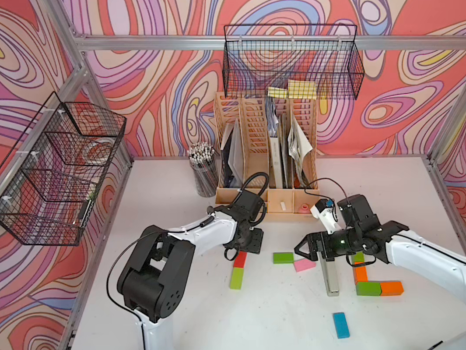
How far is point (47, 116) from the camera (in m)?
0.791
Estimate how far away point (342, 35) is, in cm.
91.8
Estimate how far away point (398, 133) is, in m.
1.206
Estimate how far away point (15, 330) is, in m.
0.708
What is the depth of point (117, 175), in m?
1.212
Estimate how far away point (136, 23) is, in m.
0.891
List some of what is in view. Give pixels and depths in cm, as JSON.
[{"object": "green block", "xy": [278, 257], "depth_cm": 95.9}, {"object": "dark green block near organizer", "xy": [363, 289], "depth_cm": 90.2}, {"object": "beige desk organizer", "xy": [270, 146], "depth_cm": 87.6}, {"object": "clear cup of pencils", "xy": [203, 159], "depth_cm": 97.5}, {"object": "black white stapler", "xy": [330, 267], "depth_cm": 90.6}, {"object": "teal block", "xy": [341, 326], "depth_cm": 83.2}]
